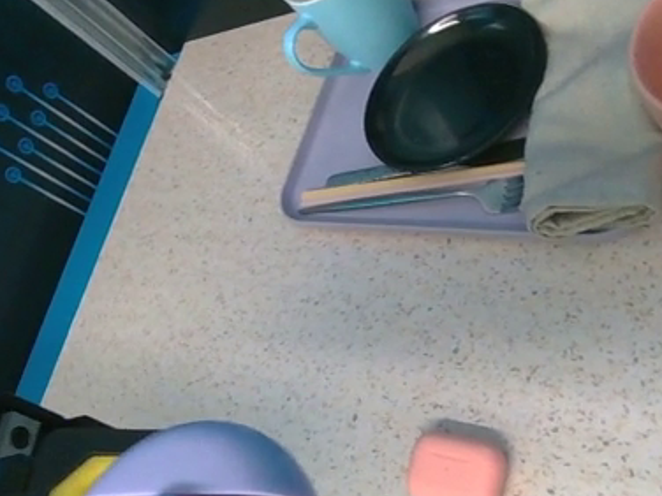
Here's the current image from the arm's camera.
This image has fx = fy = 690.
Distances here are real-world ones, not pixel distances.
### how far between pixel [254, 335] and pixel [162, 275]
15.7 cm

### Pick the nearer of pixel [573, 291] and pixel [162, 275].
Pixel [573, 291]

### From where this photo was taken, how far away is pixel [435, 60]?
56.1 cm

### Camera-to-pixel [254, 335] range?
56.8 cm

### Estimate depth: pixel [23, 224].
77.9 cm

